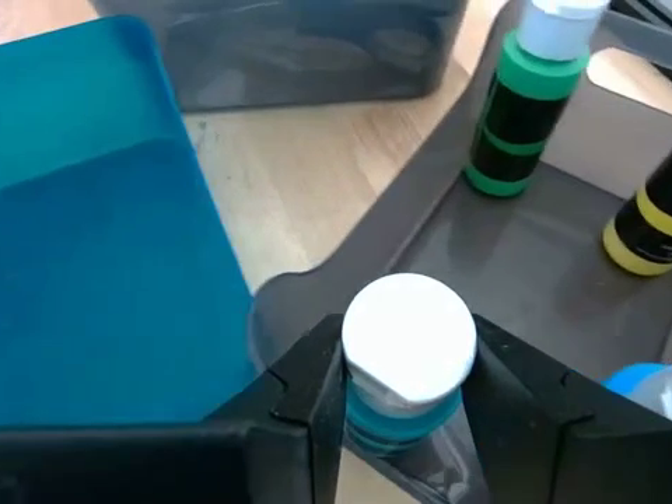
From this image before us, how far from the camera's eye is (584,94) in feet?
0.670

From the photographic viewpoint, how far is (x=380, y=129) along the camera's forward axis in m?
0.264

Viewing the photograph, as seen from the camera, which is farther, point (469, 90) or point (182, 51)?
point (182, 51)

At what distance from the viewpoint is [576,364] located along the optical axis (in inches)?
7.38

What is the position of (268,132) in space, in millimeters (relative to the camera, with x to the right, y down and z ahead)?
(-39, -70, 266)

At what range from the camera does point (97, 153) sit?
0.855 feet

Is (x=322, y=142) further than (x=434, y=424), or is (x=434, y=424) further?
(x=322, y=142)

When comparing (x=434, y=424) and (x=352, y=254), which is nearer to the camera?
(x=434, y=424)

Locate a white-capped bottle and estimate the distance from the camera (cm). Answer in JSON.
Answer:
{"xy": [406, 349], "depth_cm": 8.7}

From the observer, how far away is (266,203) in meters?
0.240

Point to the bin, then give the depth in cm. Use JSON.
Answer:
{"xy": [536, 266], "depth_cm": 21.2}

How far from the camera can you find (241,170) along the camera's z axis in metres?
0.252

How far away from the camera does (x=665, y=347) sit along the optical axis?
0.188m

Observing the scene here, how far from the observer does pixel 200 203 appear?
240 mm

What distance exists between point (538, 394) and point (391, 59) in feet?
0.742

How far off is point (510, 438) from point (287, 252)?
16.4 cm

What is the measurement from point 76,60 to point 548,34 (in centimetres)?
21.3

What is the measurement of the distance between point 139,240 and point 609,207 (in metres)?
0.241

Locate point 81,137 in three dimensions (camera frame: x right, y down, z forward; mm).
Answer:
(-138, -62, 252)
